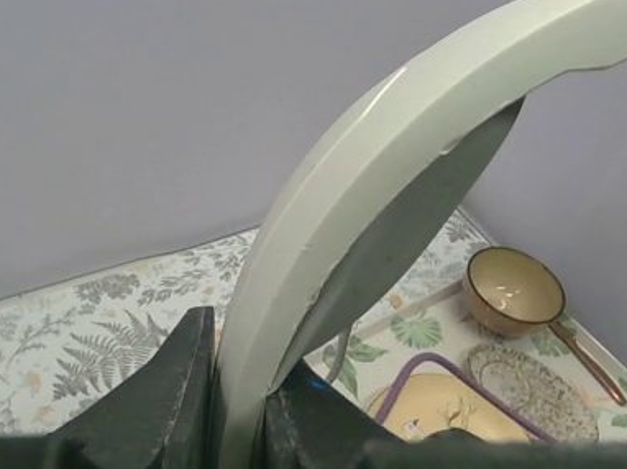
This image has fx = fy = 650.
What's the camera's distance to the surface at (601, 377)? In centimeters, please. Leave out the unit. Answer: 88.0
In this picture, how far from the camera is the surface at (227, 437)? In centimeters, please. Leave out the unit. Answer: 10.1
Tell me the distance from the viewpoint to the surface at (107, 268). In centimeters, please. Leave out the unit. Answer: 82.1
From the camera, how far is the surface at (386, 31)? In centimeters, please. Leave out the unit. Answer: 82.7
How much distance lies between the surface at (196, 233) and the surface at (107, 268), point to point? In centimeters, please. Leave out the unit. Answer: 13.4
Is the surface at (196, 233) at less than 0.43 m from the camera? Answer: No
